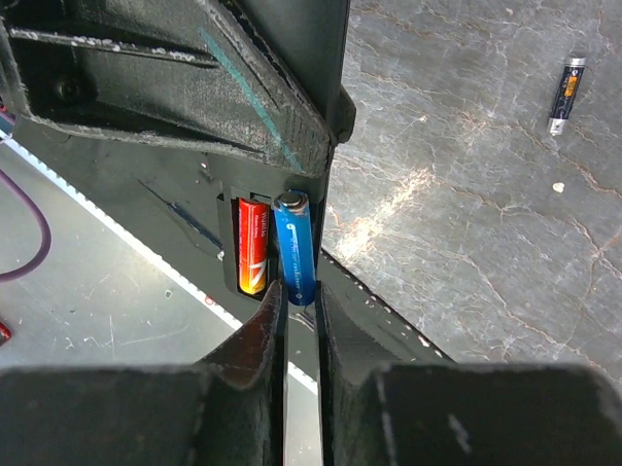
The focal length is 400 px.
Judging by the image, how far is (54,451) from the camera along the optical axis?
3.0 centimetres

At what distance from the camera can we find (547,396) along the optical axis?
0.033 metres

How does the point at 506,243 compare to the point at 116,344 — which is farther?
the point at 116,344

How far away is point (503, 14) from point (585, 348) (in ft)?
0.809

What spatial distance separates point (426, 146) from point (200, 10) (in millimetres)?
209

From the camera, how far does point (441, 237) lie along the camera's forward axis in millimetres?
296

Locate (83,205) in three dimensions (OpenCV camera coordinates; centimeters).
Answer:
(-21.1, -2.6, 36.9)

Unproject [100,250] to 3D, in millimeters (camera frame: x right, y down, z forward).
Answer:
(-205, 17, 388)

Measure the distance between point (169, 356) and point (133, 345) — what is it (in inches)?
1.75

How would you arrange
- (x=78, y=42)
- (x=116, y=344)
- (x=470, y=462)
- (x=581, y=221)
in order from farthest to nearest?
(x=116, y=344) > (x=581, y=221) > (x=78, y=42) > (x=470, y=462)

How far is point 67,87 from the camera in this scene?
4.26 inches

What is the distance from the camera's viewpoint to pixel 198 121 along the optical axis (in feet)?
0.351

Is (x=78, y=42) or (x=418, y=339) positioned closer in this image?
(x=78, y=42)

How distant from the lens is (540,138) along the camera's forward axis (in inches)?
9.91

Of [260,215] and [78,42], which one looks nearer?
[78,42]

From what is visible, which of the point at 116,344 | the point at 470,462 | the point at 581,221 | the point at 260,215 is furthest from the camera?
the point at 116,344

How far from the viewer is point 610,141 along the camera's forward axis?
24.3 cm

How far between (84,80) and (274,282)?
0.084 m

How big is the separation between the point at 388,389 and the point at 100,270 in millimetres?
423

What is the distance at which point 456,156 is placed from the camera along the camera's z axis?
0.269 metres

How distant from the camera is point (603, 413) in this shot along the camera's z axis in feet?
0.106

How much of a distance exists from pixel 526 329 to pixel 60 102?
33.0cm

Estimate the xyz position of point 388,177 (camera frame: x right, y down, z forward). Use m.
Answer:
(0.055, -0.039, 0.287)
